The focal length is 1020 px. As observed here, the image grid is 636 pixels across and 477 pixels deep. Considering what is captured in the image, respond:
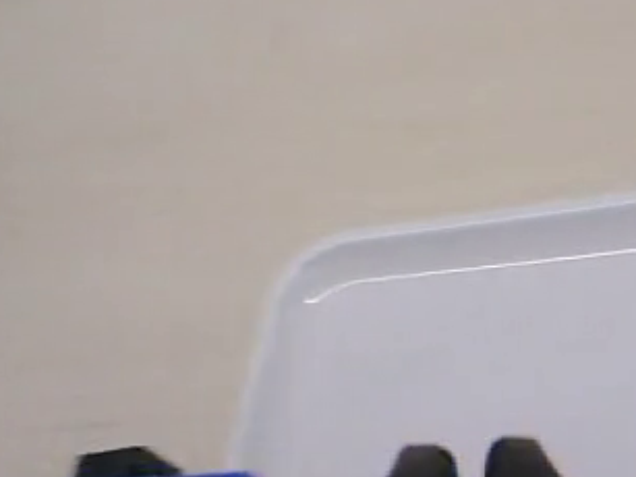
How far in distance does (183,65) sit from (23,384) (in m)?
0.17

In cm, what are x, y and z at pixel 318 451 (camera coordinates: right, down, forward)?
(0.0, 7.4, 35.7)

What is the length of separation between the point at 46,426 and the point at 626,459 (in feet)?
0.78

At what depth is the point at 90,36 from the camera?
1.852ft

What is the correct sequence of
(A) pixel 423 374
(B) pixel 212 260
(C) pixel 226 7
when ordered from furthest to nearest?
(C) pixel 226 7 > (B) pixel 212 260 > (A) pixel 423 374

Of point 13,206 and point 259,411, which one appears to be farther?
point 13,206

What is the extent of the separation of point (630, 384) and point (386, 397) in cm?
8.6

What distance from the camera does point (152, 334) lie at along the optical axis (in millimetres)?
424

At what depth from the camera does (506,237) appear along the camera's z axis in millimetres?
359

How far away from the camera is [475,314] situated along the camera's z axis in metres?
0.35

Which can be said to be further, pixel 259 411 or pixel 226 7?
pixel 226 7

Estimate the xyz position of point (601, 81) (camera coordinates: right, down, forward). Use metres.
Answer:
(0.107, -0.059, 0.380)

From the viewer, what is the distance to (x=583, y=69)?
1.273 ft

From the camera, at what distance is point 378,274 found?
1.259 feet

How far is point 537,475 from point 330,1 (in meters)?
0.41

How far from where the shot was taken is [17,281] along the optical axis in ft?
1.58

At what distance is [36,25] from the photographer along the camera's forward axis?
0.60 m

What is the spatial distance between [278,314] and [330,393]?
0.04 metres

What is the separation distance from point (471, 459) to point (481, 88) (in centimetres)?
15.7

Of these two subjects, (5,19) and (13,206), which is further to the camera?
(5,19)

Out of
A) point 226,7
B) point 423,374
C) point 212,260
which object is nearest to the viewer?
point 423,374

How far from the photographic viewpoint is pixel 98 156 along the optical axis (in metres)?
0.51

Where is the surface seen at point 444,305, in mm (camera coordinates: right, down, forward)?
(45, 24, 361)
